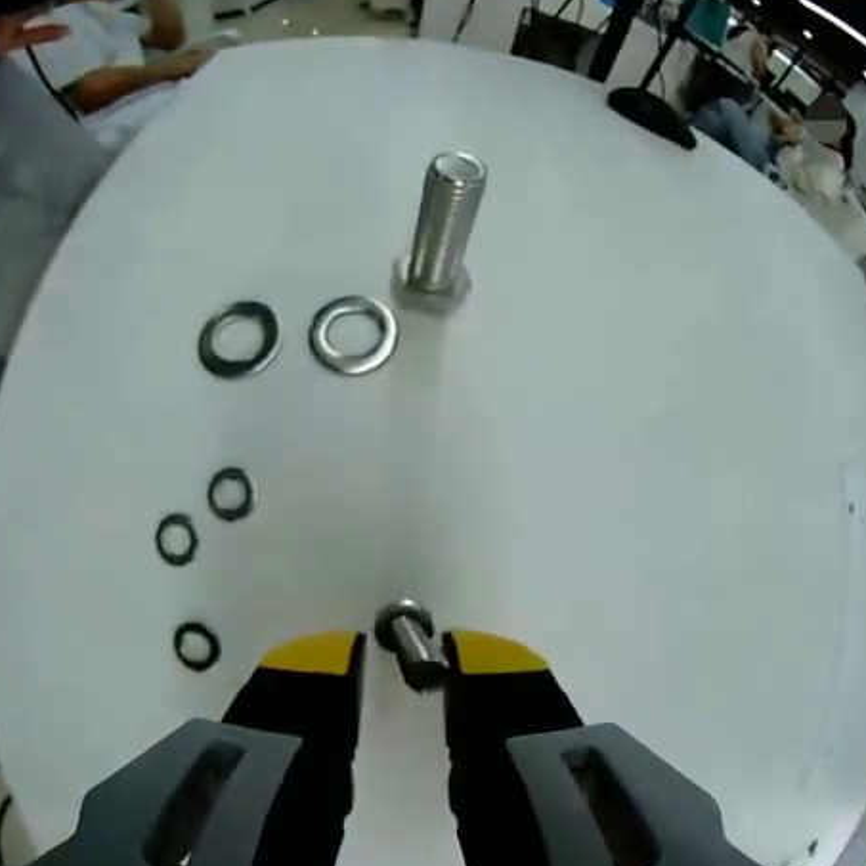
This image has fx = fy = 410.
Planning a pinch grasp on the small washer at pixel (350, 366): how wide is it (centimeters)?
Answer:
3.3 centimeters
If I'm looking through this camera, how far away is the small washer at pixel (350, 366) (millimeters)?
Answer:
149 millimeters
